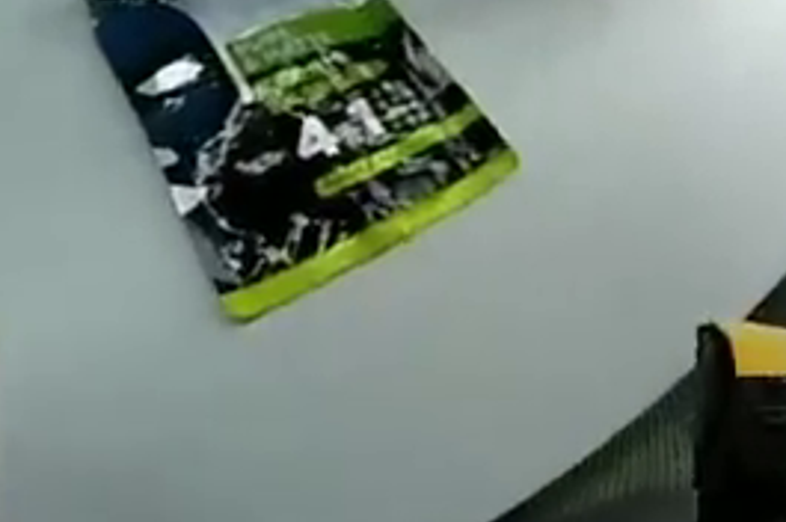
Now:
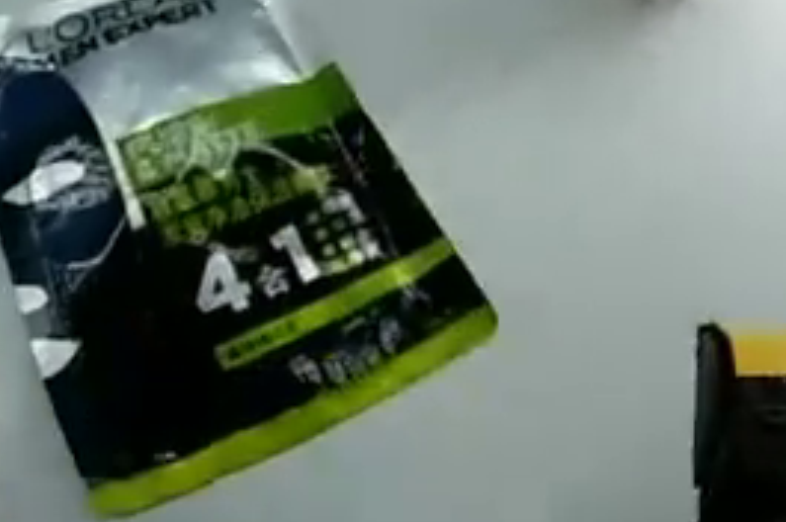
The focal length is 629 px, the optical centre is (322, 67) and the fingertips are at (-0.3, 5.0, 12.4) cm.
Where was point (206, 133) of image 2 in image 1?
[292, 38]
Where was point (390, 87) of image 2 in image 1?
[421, 10]
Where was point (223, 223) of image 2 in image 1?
[312, 98]
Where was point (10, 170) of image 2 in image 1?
[140, 70]
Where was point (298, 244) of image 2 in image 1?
[367, 111]
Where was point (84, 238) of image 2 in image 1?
[207, 110]
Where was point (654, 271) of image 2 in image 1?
[626, 153]
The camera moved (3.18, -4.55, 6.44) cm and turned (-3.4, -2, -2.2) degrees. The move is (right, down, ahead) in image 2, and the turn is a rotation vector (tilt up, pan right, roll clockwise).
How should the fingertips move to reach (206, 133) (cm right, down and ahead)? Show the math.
In image 1: (292, 38)
Lens distortion: small
Corrected for the turn = (292, 38) rotated by (3.4, 2, 2.2) degrees = (316, 0)
Parallax in y = 0 - 133 = -133 px
Pixels from centre = 0 - 67 = -67 px
Depth = (focal length * move down - pixels from centre * move ahead) / parallax = (629 * (-4.55) - (-67) * 6.44) / (-133) = (-2861.95 - (-431.48)) / (-133) = -2430.47 / (-133) = 18.3 cm
Right of the camera = (x - centre x) * depth / focal length = (206 - 322) * 18.3 / 629 = -3.4 cm
Down from the camera = (y - centre y) * depth / focal length = (133 - 67) * 18.3 / 629 = 1.9 cm
From the fingertips = (right, down, depth) - fingertips = (-3.4, 1.9, 18.3) - (-0.3, 5.0, 12.4) = (-3.1, -3.1, 5.9) cm
Would the fingertips close on that exact spot? no
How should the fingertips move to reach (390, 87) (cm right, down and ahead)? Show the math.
In image 1: (421, 10)
Lens distortion: small
Corrected for the turn = (421, 10) rotated by (3.4, 2, 2.2) degrees = (447, -24)
Parallax in y = -24 - 87 = -111 px
Pixels from centre = -24 - 67 = -91 px
Depth = (focal length * move down - pixels from centre * move ahead) / parallax = (629 * (-4.55) - (-91) * 6.44) / (-111) = (-2861.95 - (-586.04)) / (-111) = -2275.91 / (-111) = 20.5 cm
Right of the camera = (x - centre x) * depth / focal length = (390 - 322) * 20.5 / 629 = 2.2 cm
Down from the camera = (y - centre y) * depth / focal length = (87 - 67) * 20.5 / 629 = 0.7 cm
From the fingertips = (right, down, depth) - fingertips = (2.2, 0.7, 20.5) - (-0.3, 5.0, 12.4) = (2.5, -4.3, 8.1) cm
Would the fingertips close on that exact spot? no
